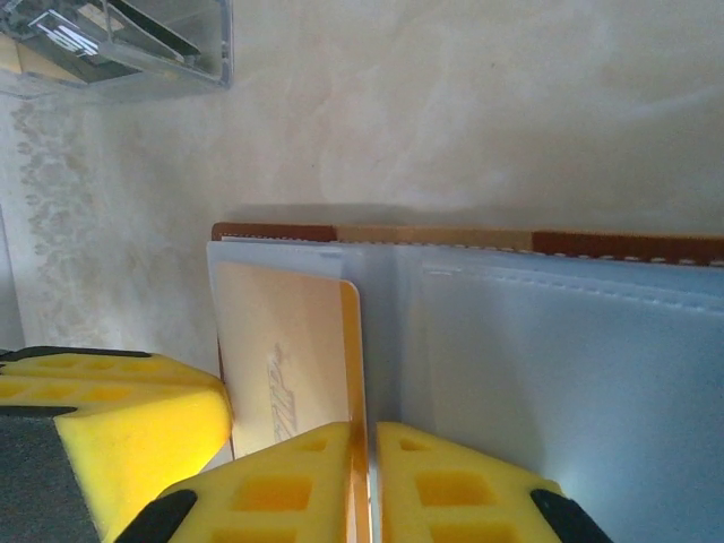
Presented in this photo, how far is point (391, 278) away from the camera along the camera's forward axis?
0.277 feet

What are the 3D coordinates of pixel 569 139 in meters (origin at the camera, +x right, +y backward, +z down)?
(0.031, -0.065, -0.020)

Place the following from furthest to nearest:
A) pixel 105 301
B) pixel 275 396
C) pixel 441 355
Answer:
pixel 105 301, pixel 275 396, pixel 441 355

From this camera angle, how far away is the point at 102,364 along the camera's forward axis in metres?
0.135

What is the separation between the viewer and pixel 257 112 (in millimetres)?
118

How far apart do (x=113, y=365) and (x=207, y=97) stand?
8.6 centimetres

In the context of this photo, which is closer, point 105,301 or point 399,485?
point 399,485

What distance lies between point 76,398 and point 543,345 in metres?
0.108

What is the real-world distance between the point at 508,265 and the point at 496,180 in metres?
0.016

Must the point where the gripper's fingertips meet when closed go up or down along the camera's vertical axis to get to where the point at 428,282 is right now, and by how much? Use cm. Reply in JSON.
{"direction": "up", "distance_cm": 3.4}

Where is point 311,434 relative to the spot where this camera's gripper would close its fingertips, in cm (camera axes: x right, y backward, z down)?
(-1.0, 1.1, -0.6)

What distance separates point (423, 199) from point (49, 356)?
12.6cm

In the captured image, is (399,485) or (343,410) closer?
(399,485)

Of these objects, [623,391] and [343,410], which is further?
[343,410]

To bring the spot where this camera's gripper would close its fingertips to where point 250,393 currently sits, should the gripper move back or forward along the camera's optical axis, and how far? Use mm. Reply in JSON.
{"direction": "forward", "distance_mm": 27}

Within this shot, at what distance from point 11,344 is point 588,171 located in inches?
25.61

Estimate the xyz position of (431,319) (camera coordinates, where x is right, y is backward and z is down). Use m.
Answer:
(0.012, -0.079, 0.008)

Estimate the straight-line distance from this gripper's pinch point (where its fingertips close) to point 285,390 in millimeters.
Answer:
25

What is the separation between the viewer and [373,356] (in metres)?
0.087

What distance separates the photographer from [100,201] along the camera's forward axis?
223 mm

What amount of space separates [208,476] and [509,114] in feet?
0.242

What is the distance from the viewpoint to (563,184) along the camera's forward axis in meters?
0.067

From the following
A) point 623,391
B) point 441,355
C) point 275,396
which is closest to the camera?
point 623,391

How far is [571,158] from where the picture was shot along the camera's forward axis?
2.58 inches

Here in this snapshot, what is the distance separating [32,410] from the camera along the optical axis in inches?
3.89

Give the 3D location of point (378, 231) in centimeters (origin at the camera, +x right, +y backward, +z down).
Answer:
(0.3, -9.4, -0.9)

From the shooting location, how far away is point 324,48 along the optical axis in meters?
0.097
